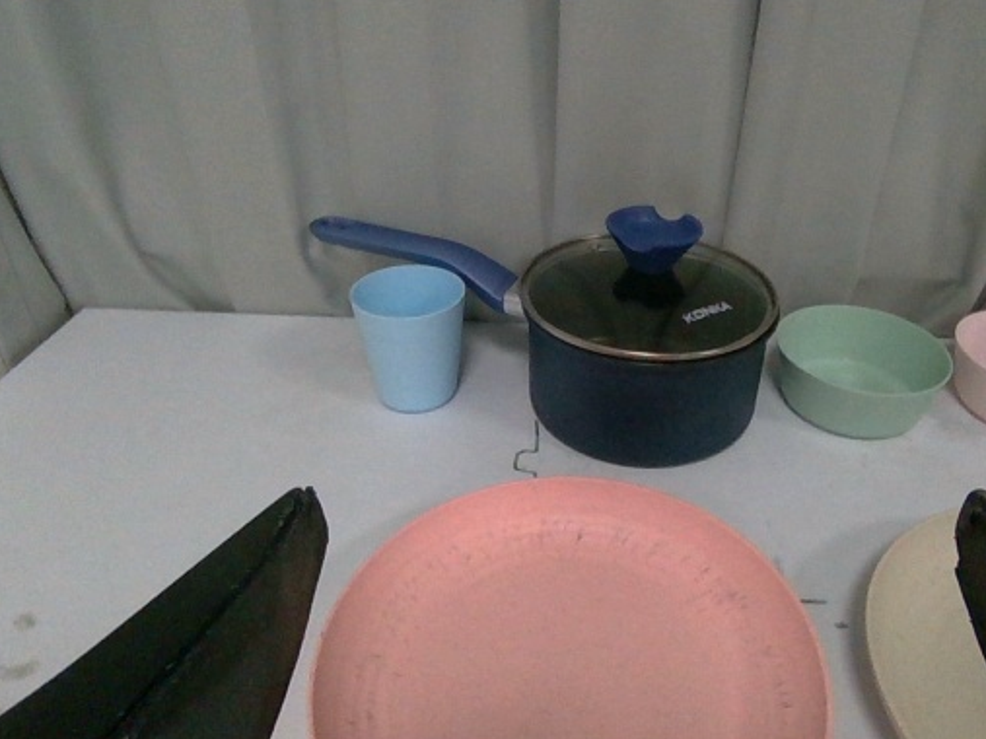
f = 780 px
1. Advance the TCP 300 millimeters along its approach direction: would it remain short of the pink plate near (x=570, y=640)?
no
